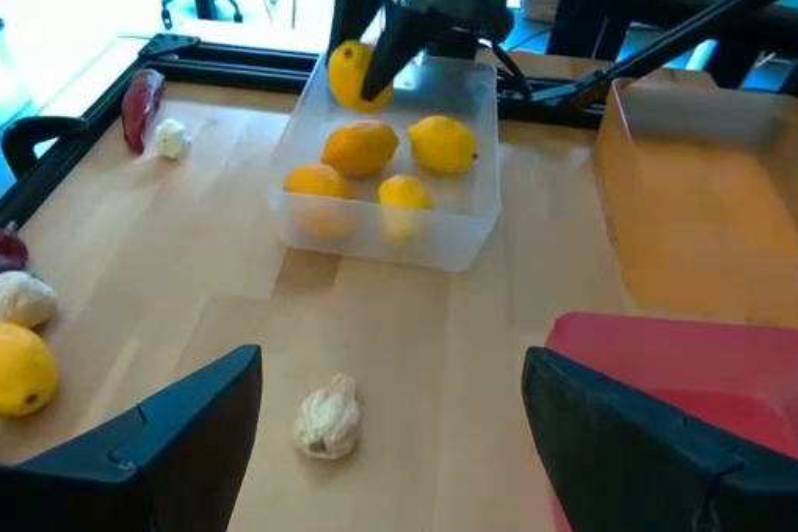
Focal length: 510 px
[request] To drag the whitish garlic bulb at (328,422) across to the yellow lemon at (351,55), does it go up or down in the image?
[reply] Up
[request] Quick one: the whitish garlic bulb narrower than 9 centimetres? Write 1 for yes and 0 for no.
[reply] 1
